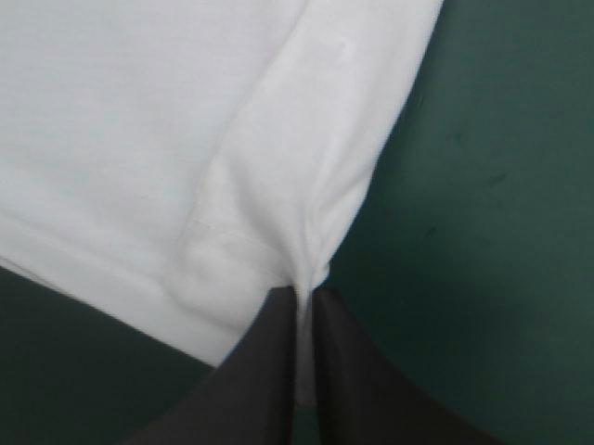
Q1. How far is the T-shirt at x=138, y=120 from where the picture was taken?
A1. 20 centimeters.

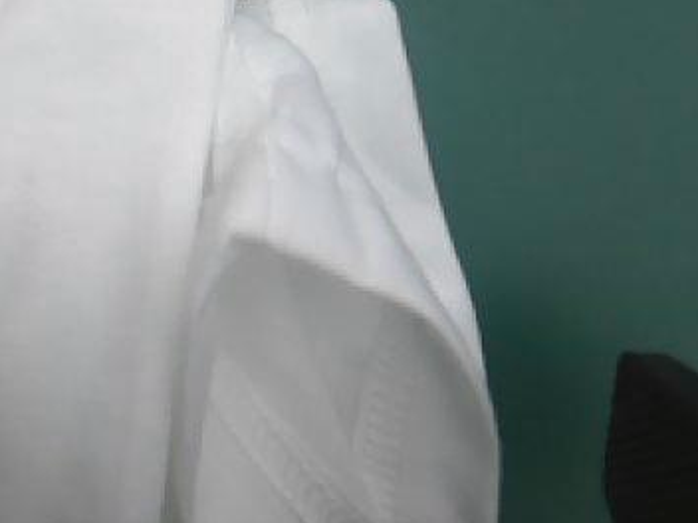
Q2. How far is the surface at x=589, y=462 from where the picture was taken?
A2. 18 centimeters.

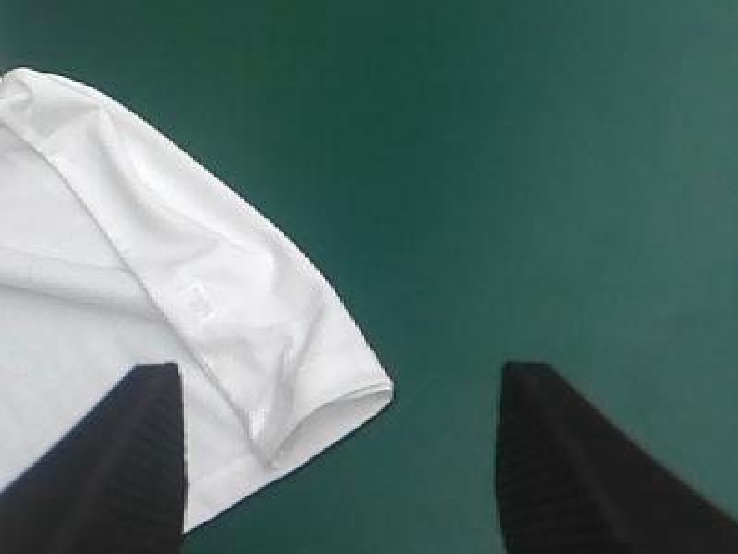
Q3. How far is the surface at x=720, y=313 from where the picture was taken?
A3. 43 centimeters.

